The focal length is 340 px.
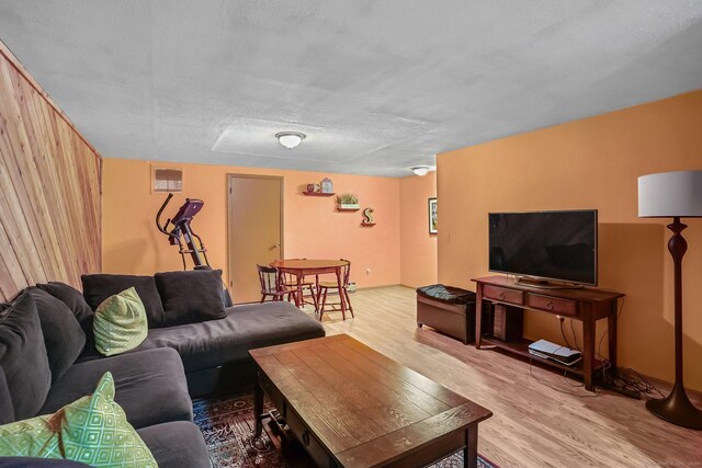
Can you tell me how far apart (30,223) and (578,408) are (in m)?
3.82

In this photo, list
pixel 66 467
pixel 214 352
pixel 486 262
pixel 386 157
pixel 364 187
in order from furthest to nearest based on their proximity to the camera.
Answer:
1. pixel 364 187
2. pixel 386 157
3. pixel 486 262
4. pixel 214 352
5. pixel 66 467

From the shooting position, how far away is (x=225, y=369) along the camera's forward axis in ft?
8.01

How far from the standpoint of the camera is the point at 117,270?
469 centimetres

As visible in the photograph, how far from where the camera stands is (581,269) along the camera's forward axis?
2.76m

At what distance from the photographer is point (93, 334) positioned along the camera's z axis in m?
2.18

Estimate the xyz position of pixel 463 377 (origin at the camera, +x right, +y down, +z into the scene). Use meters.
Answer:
(0.92, 1.17, 2.80)

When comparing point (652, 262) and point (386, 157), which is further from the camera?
point (386, 157)

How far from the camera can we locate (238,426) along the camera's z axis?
2.12 m

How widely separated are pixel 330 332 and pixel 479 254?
1964 mm

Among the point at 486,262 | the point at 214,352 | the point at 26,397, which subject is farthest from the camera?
the point at 486,262

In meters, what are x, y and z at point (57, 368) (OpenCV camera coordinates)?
(-1.51, 0.69, 1.76)

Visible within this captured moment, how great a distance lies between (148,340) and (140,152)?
2.93 metres

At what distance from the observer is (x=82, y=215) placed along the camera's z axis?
355cm

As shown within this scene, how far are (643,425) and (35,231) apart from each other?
408 centimetres

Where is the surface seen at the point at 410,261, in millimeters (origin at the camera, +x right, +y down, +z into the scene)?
(1155, 530, 6629)

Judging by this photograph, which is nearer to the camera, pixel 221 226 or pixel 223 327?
pixel 223 327

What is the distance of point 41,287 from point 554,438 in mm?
3198

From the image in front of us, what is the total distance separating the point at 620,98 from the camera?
8.37 feet

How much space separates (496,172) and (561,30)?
227 cm

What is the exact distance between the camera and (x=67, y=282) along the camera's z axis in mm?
2891

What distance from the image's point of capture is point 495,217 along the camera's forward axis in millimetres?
3525

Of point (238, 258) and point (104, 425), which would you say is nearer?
point (104, 425)
